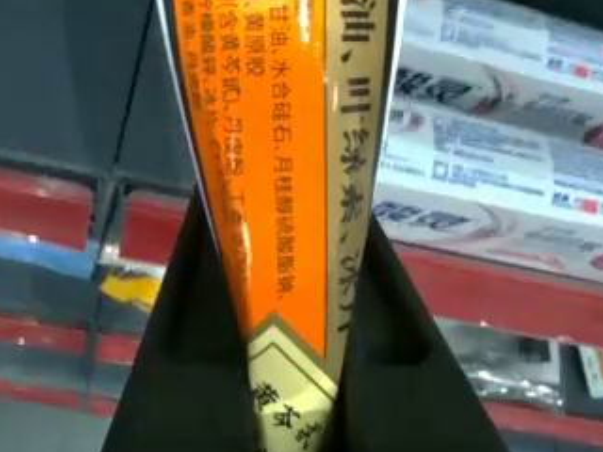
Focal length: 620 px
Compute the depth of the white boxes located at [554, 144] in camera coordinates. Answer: 30 cm
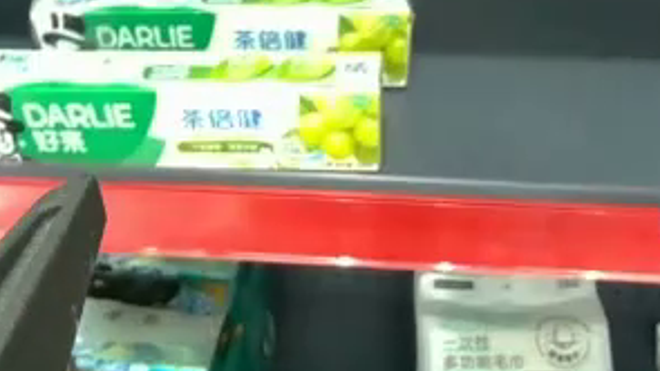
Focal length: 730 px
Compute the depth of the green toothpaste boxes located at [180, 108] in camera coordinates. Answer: 38 cm
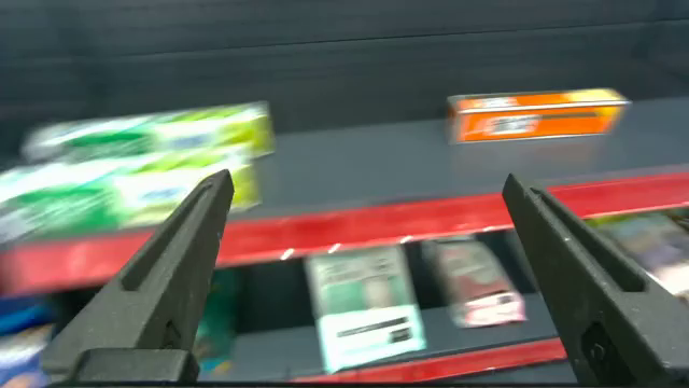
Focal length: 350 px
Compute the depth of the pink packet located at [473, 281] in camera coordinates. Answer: 72 cm
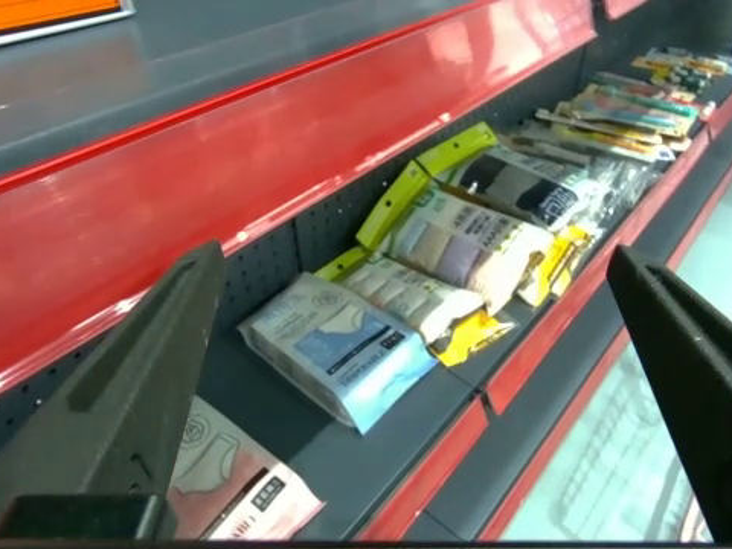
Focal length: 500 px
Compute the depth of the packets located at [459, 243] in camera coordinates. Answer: 66 cm
